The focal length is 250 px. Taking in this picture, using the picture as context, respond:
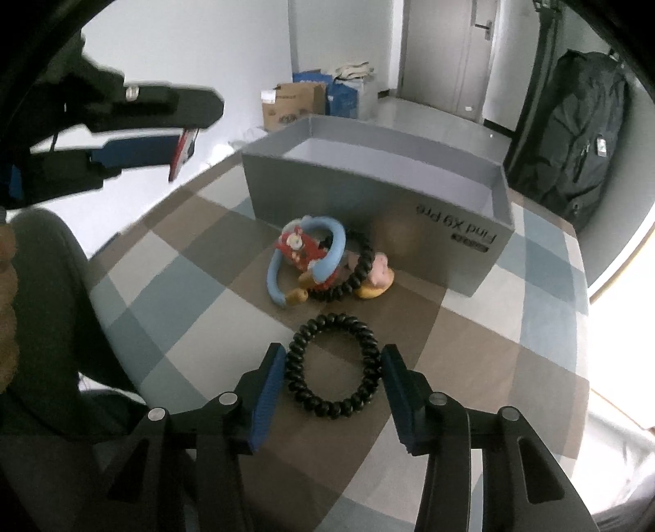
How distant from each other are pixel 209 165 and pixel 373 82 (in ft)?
3.45

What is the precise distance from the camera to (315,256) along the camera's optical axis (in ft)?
0.48

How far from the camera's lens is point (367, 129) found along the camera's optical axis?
19.2 cm

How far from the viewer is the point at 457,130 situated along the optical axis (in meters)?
1.47

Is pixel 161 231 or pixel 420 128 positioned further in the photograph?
pixel 420 128

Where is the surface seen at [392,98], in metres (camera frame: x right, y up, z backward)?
(0.557, 1.788, -1.898)

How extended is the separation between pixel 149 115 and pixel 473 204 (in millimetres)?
233

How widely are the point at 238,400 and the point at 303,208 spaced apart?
135mm

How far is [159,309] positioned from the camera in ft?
0.49

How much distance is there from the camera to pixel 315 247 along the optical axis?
150mm

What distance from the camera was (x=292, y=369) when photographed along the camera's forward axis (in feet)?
0.39

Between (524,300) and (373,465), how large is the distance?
156mm

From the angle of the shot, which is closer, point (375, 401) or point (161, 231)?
point (375, 401)

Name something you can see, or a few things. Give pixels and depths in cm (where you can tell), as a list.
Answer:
- black spiral hair tie (333, 409)
- red charm (311, 253): 14.9 cm
- grey box (369, 200): 14.0 cm

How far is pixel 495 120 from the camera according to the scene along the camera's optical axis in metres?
1.56

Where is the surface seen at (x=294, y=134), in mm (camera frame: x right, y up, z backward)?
(-35, 135, -197)

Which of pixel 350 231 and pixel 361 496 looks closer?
pixel 361 496

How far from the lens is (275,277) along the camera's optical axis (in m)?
0.16
